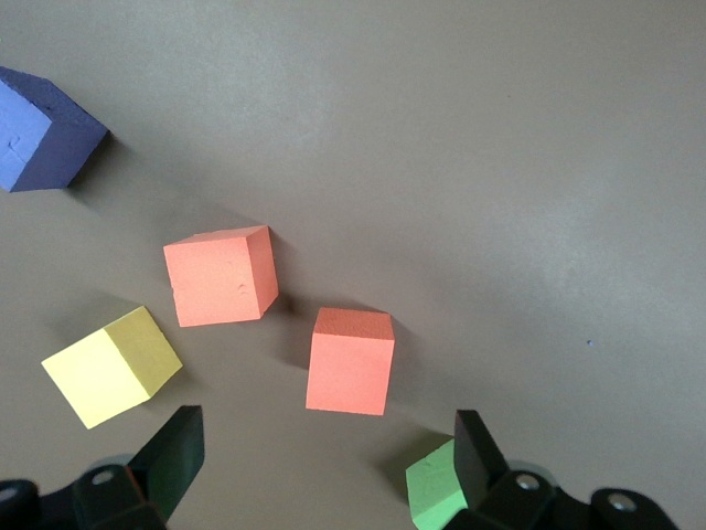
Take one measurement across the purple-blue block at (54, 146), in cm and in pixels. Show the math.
Physical size ≈ 7.8 cm
Edge pixels: (54, 84), (54, 187)
Size in pixels = 187 - 84 = 103 px
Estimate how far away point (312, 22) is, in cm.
31.6
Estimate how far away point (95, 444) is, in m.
0.40
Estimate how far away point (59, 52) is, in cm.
32.4
